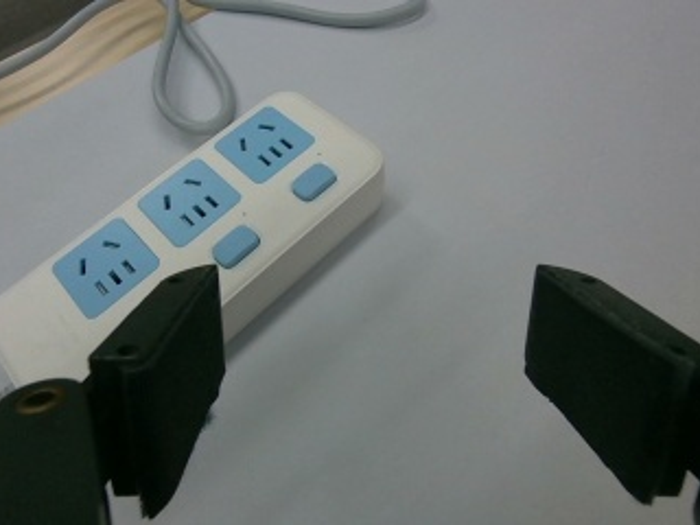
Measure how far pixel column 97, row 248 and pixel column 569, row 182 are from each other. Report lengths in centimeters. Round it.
21 cm
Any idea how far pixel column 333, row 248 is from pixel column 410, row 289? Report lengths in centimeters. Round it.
4 cm
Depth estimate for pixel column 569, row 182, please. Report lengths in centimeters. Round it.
23 cm
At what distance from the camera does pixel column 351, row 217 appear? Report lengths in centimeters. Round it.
21 cm
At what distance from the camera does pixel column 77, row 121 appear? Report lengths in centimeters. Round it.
27 cm
